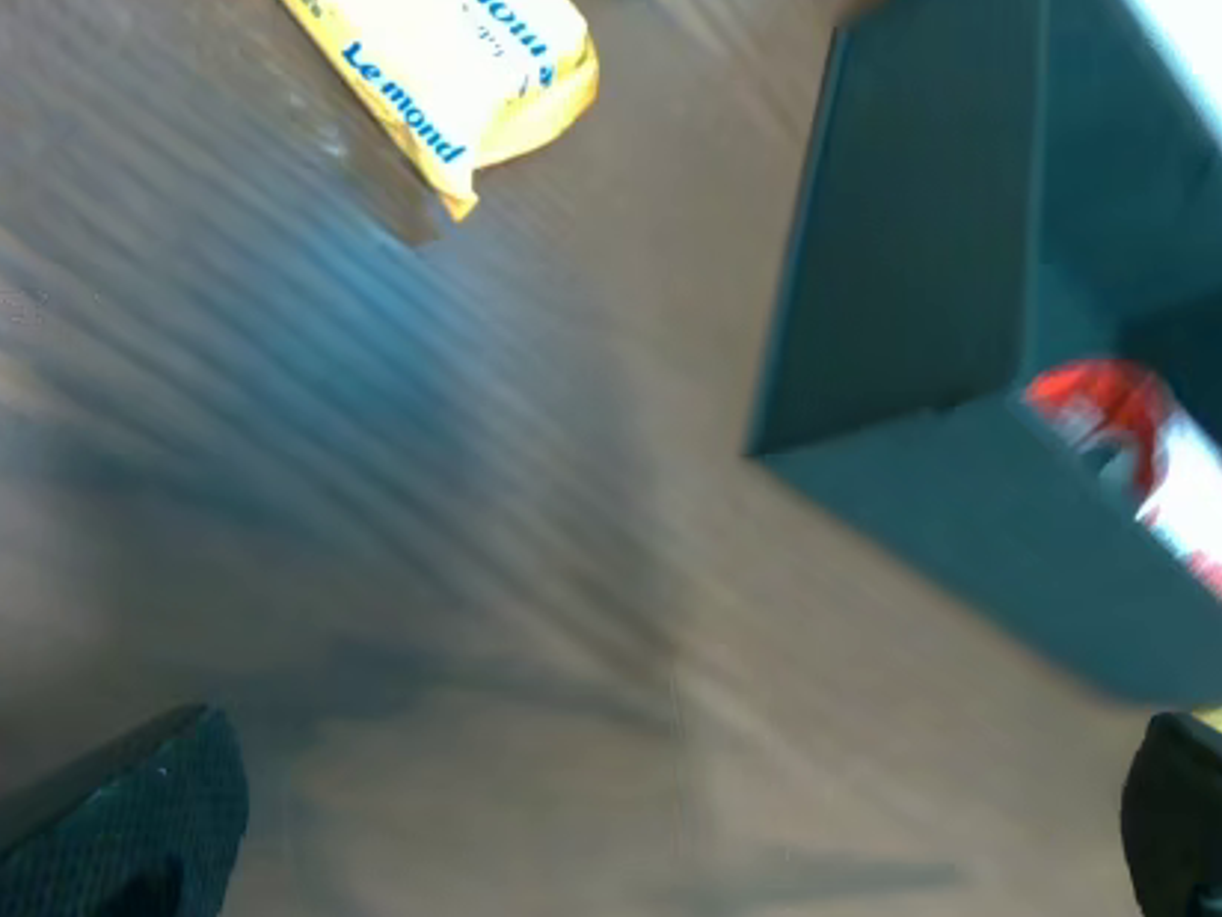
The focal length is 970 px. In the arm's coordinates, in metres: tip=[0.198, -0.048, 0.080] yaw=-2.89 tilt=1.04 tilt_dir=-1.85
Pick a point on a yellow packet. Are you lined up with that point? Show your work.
Yellow packet: pixel (419, 19)
Where the gripper would land if lowered vertically: (294, 773)
Gap right in the image ≈ -0.009 m, ignoring height (the point only appears right of the landing spot because of the viewpoint)
Gap up in the image ≈ 0.140 m
Image right, in the arm's axes = (cos(yaw), sin(yaw)) = (cos(-2.89), sin(-2.89)) = (-0.969, -0.249)
Image up, in the arm's axes = (-sin(yaw), cos(yaw)) = (0.249, -0.969)
Move = gap right × image right + gap up × image up = -0.009 × (-0.969, -0.249) + 0.140 × (0.249, -0.969) = (0.044, -0.133) m
New position = tip + move = (0.198, -0.048) + (0.044, -0.133) = (0.242, -0.181) m
Length of the move = √(0.044² + (-0.133)²) = 0.140 m
Lined up (within 0.02 m)? 0.140 ≥ 0.02, so no
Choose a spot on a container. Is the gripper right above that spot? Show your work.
Container: pixel (998, 330)
Where the gripper would land if lowered vertically: (294, 773)
Gap right in the image ≈ 0.110 m
Gap up in the image ≈ 0.092 m
Image right, in the arm's axes = (cos(yaw), sin(yaw)) = (cos(-2.89), sin(-2.89)) = (-0.969, -0.249)
Image up, in the arm's axes = (-sin(yaw), cos(yaw)) = (0.249, -0.969)
Move = gap right × image right + gap up × image up = 0.110 × (-0.969, -0.249) + 0.092 × (0.249, -0.969) = (-0.084, -0.117) m
New position = tip + move = (0.198, -0.048) + (-0.084, -0.117) = (0.114, -0.165) m
Length of the move = √((-0.084)² + (-0.117)²) = 0.144 m
Lined up (within 0.02 m)? 0.144 ≥ 0.02, so no
